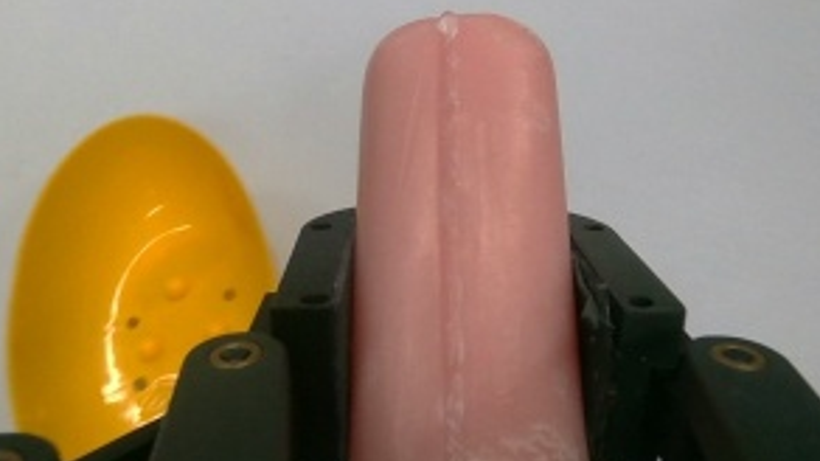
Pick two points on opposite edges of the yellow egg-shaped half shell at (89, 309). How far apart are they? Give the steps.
Actual size ~ 8.6 cm
Edge pixels: (9, 393), (229, 165)
Size in pixels = sqrt((229 - 9)**2 + (393 - 165)**2) = 317 px
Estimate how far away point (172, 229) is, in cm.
20.1
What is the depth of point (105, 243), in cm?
19.1
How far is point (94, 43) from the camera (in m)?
0.262
